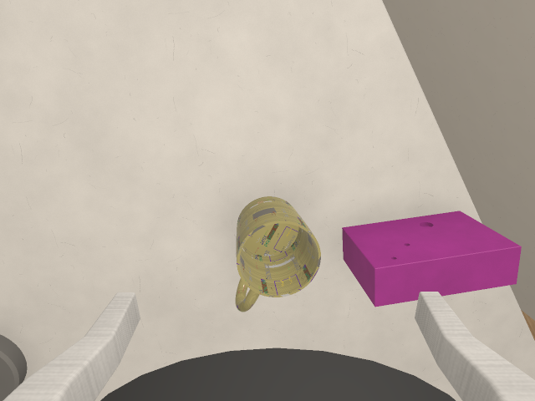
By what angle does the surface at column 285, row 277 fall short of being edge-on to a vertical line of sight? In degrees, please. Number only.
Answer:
2
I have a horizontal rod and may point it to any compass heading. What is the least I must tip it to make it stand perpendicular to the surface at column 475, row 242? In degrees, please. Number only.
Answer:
0
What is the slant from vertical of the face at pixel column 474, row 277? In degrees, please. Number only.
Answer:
90
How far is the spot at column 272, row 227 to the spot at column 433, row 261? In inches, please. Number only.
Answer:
5.9
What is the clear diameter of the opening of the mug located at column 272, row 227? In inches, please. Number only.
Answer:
2.6
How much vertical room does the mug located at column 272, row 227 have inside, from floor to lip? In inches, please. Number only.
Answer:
2.7
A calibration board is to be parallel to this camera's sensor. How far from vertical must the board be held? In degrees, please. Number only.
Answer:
70
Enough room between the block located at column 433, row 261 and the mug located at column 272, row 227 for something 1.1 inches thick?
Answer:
Yes
